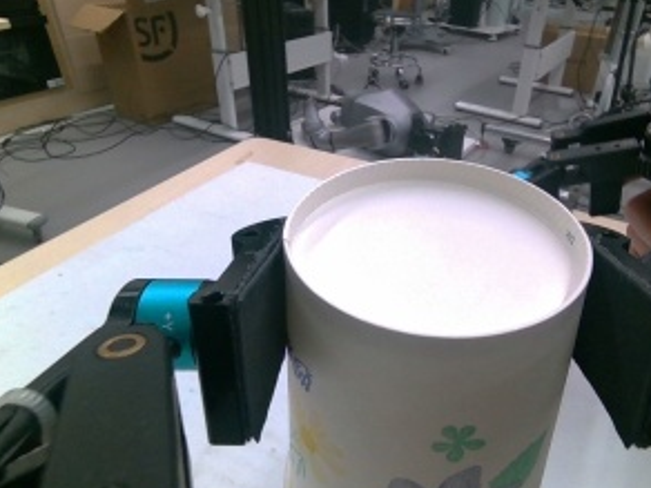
The surface at (63,284) and the white paper cup at (433,317): which one is nearer to the camera?
the white paper cup at (433,317)
Tell me how far into the scene the surface at (429,94) sits, measured from the camera. Use feet. Roughly is fine.
~9 ft
Where along the depth axis is the surface at (574,99), counting from the camera (feet)? Roughly is fine.
~9 ft
distance from camera to the surface at (447,52) (feet)? Roughly is fine.
~12 ft
Between the surface at (447,52) and the white paper cup at (433,317), what's the distance (feet)? Roughly is fine.
~13 ft
Relative to the camera, is the surface at (92,266) nearer than the surface at (451,293)?
no
What's the range from the camera to the surface at (594,21) (feet)? Roughly is fine.
~9 ft
How far is the surface at (63,284) away from the surface at (594,21) (feet)? Roughly is fine.
~11 ft
